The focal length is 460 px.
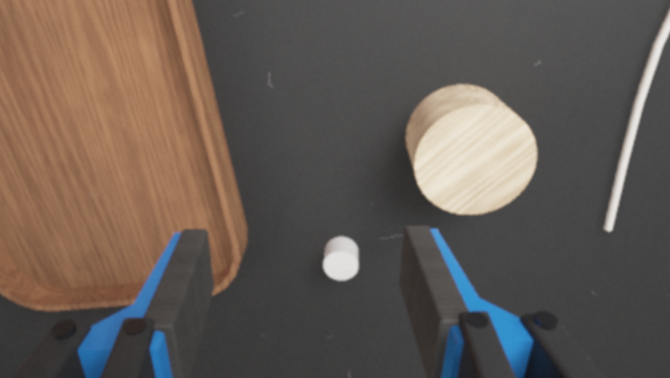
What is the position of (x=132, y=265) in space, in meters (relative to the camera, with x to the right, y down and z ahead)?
(-0.104, 0.039, 0.230)

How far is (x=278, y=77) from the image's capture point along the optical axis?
0.19 metres

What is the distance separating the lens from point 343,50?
0.602 ft

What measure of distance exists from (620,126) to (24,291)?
0.955 feet

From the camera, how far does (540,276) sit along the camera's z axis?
227 mm

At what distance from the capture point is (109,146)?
20.2 cm

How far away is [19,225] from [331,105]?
0.17 meters

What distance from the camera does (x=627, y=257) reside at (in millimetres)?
221

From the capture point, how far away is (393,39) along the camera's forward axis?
0.18 meters

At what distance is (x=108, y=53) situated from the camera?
184 millimetres

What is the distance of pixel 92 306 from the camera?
0.738ft

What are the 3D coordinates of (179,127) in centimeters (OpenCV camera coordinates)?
(-6.9, -2.7, 19.7)

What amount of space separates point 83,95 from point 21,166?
5.1 centimetres
